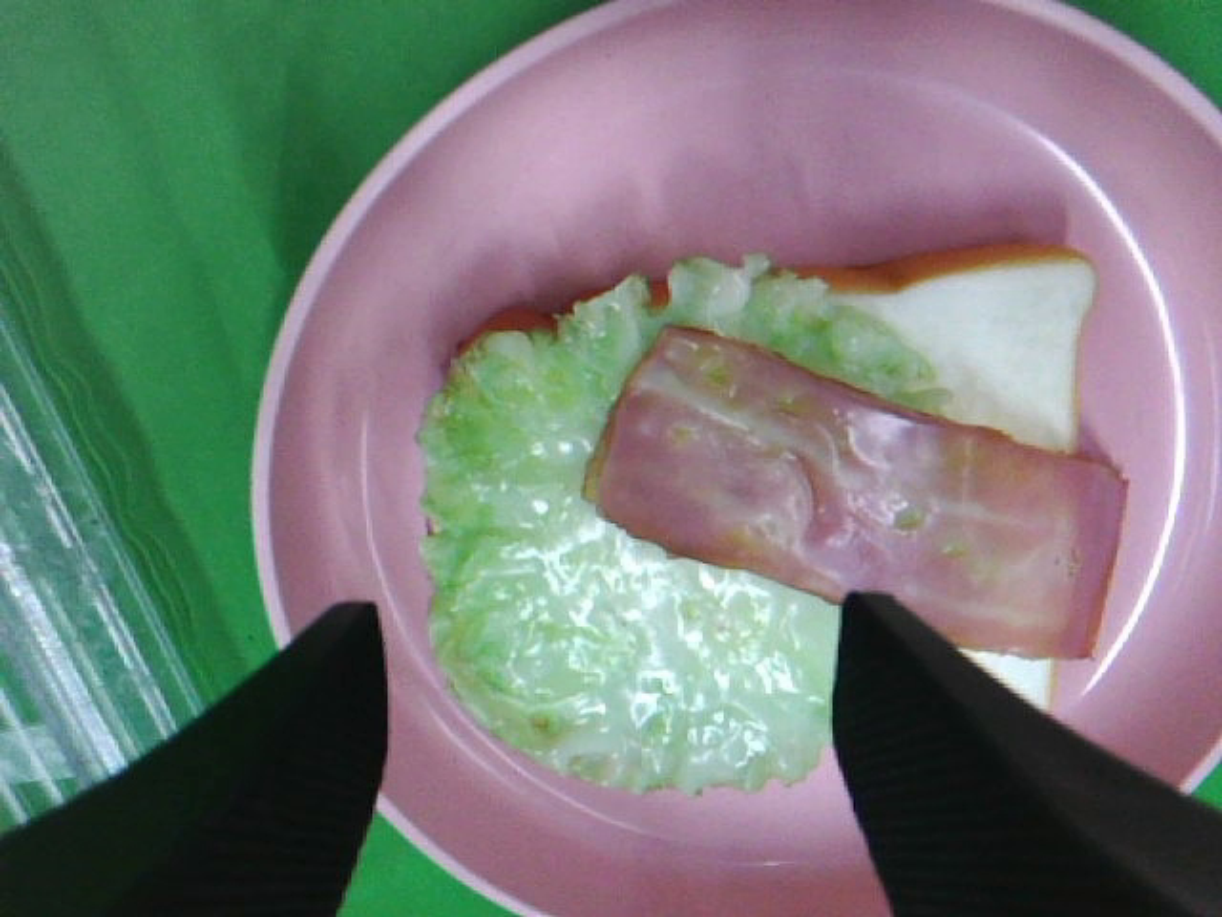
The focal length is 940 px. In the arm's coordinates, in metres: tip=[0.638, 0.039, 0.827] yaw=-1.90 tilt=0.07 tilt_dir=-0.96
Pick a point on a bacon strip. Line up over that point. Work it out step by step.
Bacon strip: pixel (736, 459)
Spot straight below the gripper: (588, 477)
Gap right in the image ≈ 0.028 m
Gap up in the image ≈ 0.005 m
Image right, in the arm's axes = (cos(yaw), sin(yaw)) = (cos(-1.90), sin(-1.90)) = (-0.323, -0.946)
Image up, in the arm's axes = (-sin(yaw), cos(yaw)) = (0.946, -0.323)
Move = gap right * image right + gap up * image up = 0.028 * (-0.323, -0.946) + 0.005 * (0.946, -0.323) = (-0.004, -0.028) m
Goal = tip + move = (0.638, 0.039) + (-0.004, -0.028) = (0.634, 0.011) m
Distance to move = sqrt((-0.004)^2 + (-0.028)^2) = 0.028 m
Lined up before moving (within 0.02 m)? 0.028 >= 0.02, so no
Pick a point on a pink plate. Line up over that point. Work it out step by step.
Pink plate: pixel (655, 132)
Spot straight below the gripper: (588, 477)
Gap right in the image ≈ 0.012 m
Gap up in the image ≈ 0.064 m
Image right, in the arm's axes = (cos(yaw), sin(yaw)) = (cos(-1.90), sin(-1.90)) = (-0.323, -0.946)
Image up, in the arm's axes = (-sin(yaw), cos(yaw)) = (0.946, -0.323)
Move = gap right * image right + gap up * image up = 0.012 * (-0.323, -0.946) + 0.064 * (0.946, -0.323) = (0.057, -0.032) m
Goal = tip + move = (0.638, 0.039) + (0.057, -0.032) = (0.695, 0.007) m
Distance to move = sqrt(0.057^2 + (-0.032)^2) = 0.065 m
Lined up before moving (within 0.02 m)? 0.065 >= 0.02, so no
